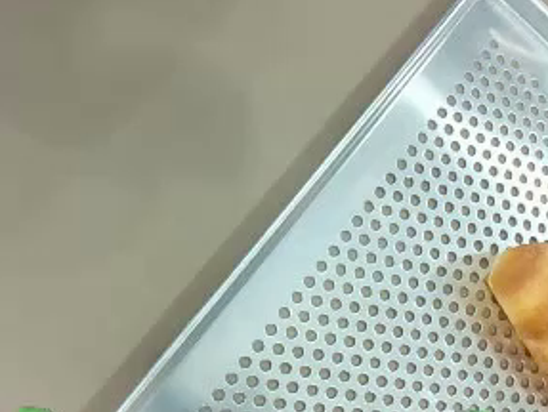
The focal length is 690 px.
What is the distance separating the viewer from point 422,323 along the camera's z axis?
0.906 feet

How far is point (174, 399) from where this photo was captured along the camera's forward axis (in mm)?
251

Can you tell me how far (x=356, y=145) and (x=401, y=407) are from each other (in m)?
0.108

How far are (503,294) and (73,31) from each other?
205 mm

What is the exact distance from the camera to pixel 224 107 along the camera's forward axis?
10.78 inches

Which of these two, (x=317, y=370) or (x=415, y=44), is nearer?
(x=317, y=370)

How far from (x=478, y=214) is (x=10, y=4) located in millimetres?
216

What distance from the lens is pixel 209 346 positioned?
256 mm

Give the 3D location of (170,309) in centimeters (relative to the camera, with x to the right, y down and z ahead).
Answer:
(-3.9, 3.9, 25.7)

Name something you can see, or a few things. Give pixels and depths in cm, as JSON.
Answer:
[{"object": "perforated tray", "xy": [380, 309], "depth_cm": 27.3}]

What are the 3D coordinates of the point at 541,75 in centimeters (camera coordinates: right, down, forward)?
(12.6, -6.2, 30.6)

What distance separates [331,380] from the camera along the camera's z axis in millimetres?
265

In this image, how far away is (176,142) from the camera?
0.268 metres

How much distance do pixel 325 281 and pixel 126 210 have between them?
0.269ft

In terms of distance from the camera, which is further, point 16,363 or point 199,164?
point 199,164

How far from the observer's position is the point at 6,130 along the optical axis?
0.835 ft

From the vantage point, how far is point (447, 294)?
0.920 ft

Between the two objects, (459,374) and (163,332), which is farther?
(459,374)
